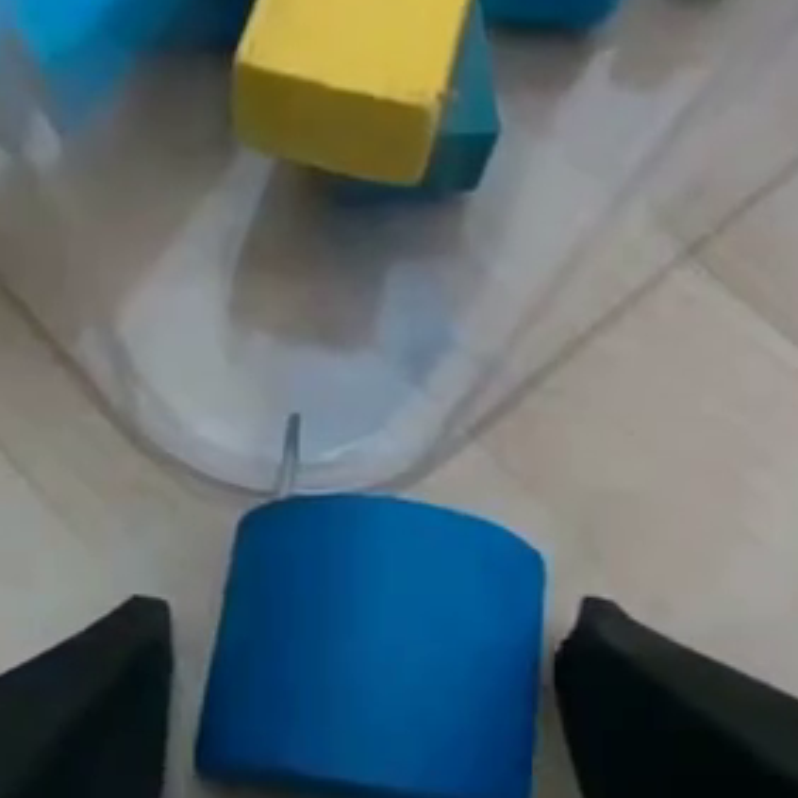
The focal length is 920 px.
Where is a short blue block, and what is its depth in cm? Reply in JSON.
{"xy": [374, 677], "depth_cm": 9.0}
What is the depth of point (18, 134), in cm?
12.7
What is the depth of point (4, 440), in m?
0.113
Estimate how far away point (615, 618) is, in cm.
9.9
